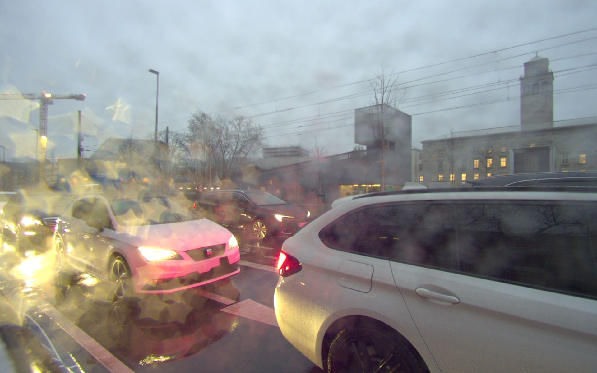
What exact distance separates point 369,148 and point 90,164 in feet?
118

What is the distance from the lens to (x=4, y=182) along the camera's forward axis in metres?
51.3

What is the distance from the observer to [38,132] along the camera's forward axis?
38176 millimetres

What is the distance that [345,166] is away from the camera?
46.5m

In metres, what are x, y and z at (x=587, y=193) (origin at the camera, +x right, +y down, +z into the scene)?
(1.40, 0.04, 1.48)

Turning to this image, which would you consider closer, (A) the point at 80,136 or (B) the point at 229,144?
(A) the point at 80,136

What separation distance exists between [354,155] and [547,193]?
146 ft

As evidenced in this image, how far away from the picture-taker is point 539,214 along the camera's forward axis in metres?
1.60

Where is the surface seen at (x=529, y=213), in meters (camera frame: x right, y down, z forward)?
(1.24, 0.14, 1.64)

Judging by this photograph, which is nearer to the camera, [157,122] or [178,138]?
[157,122]

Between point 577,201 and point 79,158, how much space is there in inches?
1405

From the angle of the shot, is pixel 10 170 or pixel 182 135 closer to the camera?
pixel 10 170

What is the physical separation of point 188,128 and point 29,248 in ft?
194

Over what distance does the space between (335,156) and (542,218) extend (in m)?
46.5

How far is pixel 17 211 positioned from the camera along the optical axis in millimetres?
8688

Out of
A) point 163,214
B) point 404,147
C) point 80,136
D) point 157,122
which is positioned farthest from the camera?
point 404,147

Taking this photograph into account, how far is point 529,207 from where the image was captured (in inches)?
65.4

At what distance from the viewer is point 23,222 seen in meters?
8.79

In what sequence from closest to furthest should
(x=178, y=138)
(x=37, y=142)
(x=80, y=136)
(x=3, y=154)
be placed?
(x=80, y=136) → (x=37, y=142) → (x=3, y=154) → (x=178, y=138)

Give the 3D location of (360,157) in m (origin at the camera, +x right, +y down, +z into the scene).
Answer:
(9.59, -3.96, 44.65)

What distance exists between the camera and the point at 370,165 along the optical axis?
43.5 m

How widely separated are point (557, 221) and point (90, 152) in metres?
41.1

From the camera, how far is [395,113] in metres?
11.2
